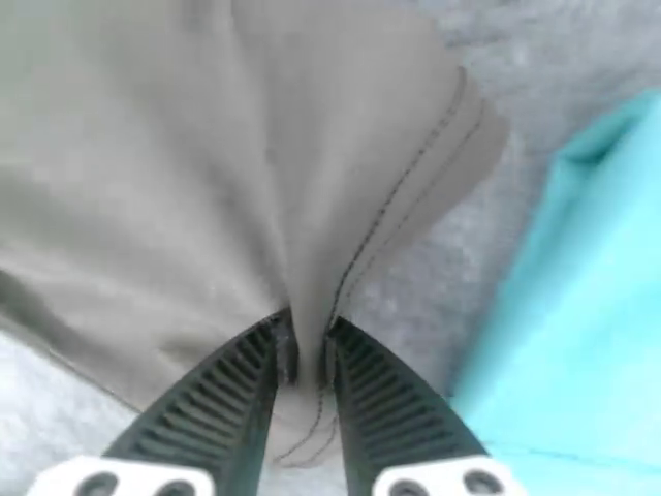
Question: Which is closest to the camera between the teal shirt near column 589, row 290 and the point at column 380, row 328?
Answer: the teal shirt near column 589, row 290

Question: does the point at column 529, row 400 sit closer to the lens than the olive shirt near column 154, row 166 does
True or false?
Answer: false

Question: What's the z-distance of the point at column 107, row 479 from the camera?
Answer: ~0.072m

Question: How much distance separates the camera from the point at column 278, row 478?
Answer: ~0.229m

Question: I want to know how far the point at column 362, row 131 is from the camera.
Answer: ~0.153m

